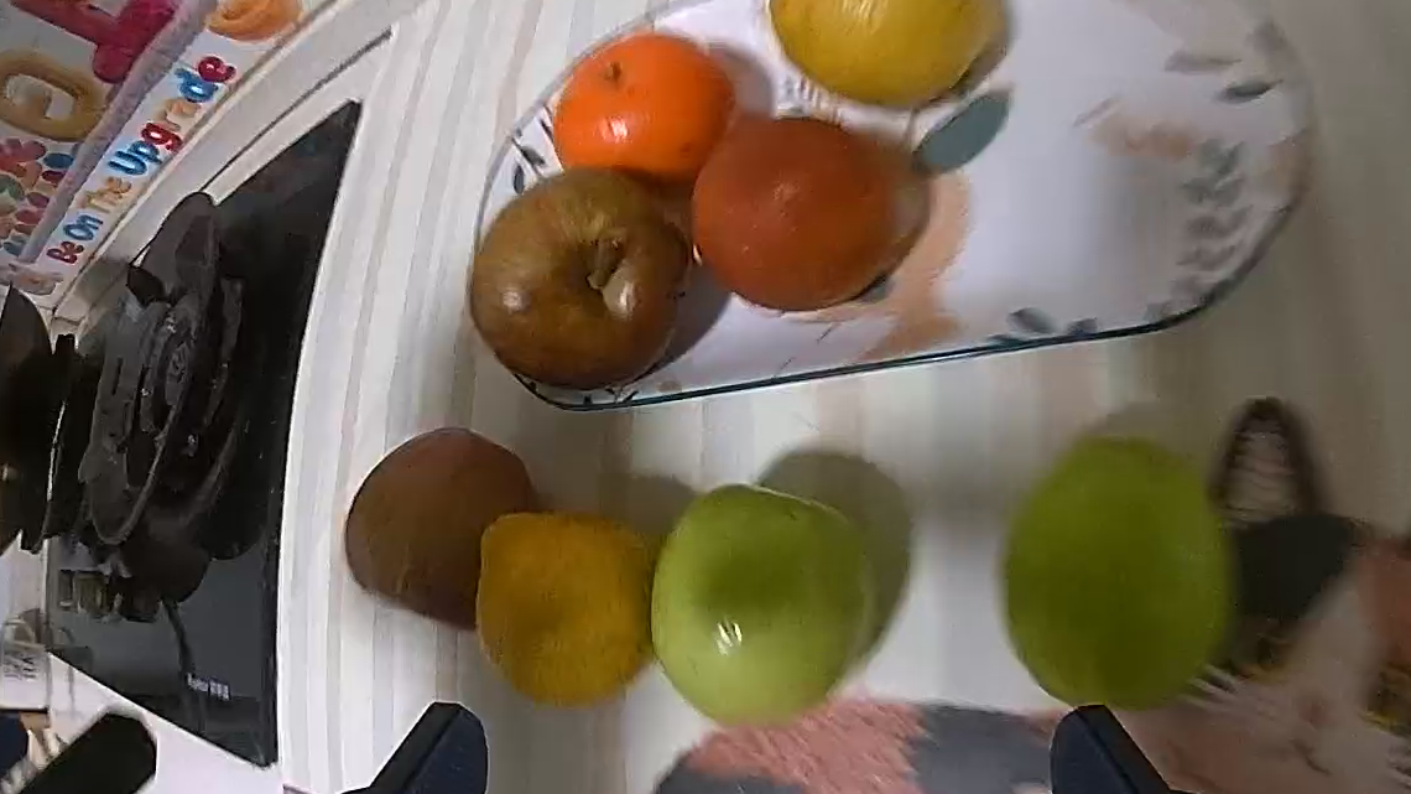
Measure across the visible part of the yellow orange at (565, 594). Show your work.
Actual span ≈ 5.3 cm
Edge pixels: (559, 708), (570, 511)
Apparent span = √((570 - 559)² + (708 - 511)²) = 197 px
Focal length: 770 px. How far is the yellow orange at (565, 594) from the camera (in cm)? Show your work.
Depth = focal length × actual span / apparent span = 770 × 5.3 / 197 = 20.7 cm
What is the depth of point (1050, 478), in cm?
15.7
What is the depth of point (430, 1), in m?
0.38
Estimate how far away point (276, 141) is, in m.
0.45
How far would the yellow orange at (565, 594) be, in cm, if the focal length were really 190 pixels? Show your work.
Depth = focal length × actual span / apparent span = 190 × 5.3 / 197 = 5.1 cm
